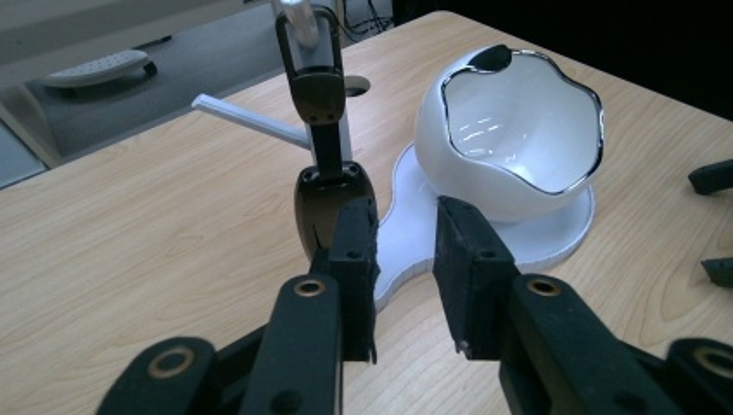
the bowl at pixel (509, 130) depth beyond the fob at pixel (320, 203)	14.6 cm
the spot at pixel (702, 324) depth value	24.7 cm
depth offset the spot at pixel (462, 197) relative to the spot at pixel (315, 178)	8.4 cm
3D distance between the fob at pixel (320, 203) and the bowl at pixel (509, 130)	21.5 cm
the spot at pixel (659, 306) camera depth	25.6 cm
